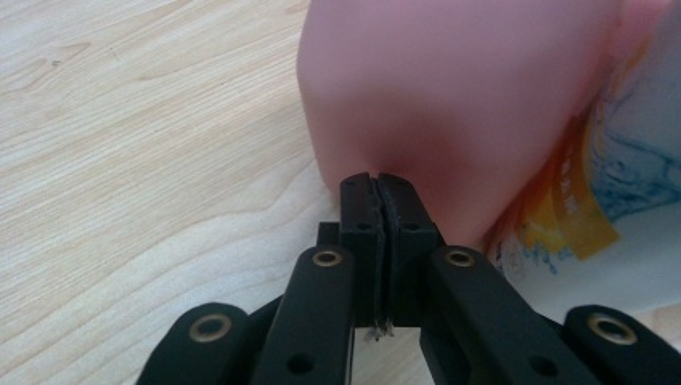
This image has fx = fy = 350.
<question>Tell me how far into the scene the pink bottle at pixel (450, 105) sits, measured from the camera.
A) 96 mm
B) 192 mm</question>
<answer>A)</answer>
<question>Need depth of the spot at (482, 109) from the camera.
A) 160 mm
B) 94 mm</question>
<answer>B)</answer>
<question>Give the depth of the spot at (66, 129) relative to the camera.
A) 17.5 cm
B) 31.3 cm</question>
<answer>A)</answer>
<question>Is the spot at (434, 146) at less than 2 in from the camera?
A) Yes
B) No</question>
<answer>B)</answer>
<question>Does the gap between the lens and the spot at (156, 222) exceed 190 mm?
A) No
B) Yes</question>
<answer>A)</answer>
